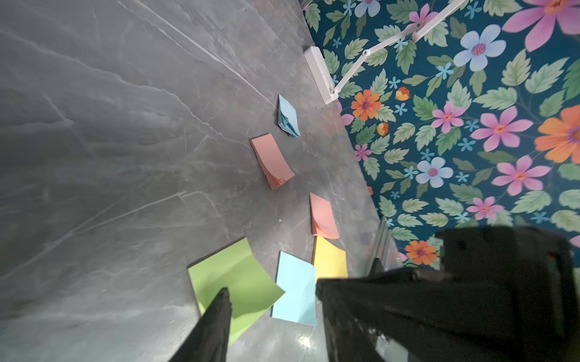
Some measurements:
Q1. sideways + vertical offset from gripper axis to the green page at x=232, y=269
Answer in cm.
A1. To center the green page at x=232, y=269 on the tool axis, the gripper moves 5.2 centimeters to the left and 9.2 centimeters down.

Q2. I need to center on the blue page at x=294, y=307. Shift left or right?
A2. The blue page at x=294, y=307 is positioned to the gripper's right.

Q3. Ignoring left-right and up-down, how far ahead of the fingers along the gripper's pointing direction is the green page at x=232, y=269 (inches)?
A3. The axial distance from the jaws to the green page at x=232, y=269 is 3.8 inches.

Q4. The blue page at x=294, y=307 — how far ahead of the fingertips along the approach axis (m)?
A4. Only counting the approach direction, the blue page at x=294, y=307 is forward of the fingertip plane by 0.113 meters.

